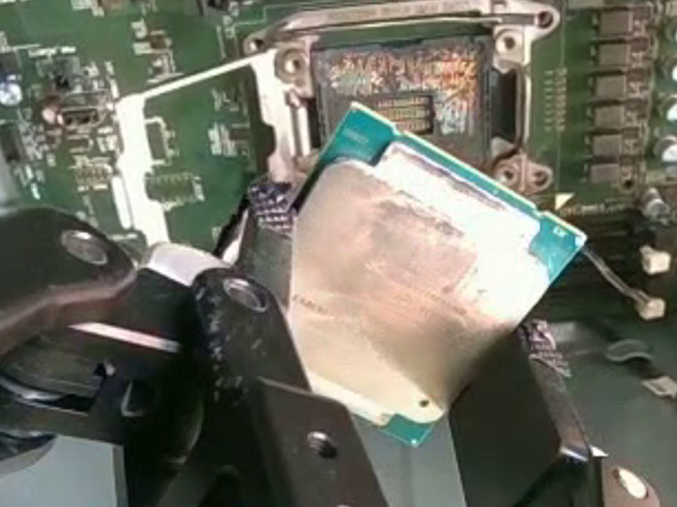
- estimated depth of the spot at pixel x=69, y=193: 32.7 centimeters
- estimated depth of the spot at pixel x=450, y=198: 13.8 centimeters
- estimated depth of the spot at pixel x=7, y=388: 9.8 centimeters
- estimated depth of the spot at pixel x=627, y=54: 29.4 centimeters
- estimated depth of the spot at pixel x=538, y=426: 13.0 centimeters
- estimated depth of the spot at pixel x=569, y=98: 30.6 centimeters
